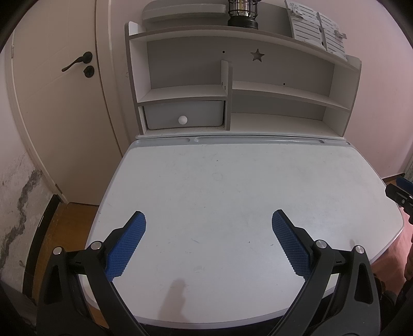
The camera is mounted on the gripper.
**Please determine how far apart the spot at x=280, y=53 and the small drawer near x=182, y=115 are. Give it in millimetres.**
411

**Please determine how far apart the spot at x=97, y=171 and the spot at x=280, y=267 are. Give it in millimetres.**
913

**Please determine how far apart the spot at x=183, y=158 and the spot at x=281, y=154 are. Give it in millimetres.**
240

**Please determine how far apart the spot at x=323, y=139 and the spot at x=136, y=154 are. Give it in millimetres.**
592

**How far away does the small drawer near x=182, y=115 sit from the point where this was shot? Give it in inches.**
16.9

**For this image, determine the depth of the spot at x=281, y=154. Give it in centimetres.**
36.7

